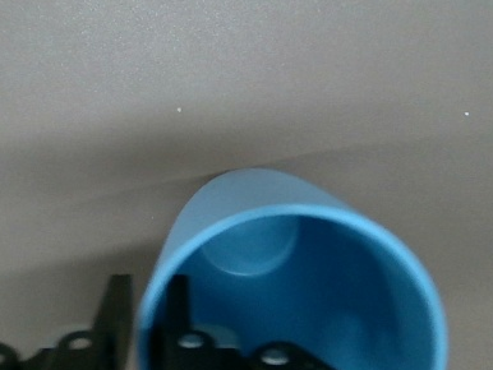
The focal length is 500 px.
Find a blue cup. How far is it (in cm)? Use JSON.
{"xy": [282, 264], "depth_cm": 22.0}
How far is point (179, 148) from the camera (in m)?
0.217
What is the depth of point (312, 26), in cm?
21.0
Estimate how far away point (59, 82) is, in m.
0.213
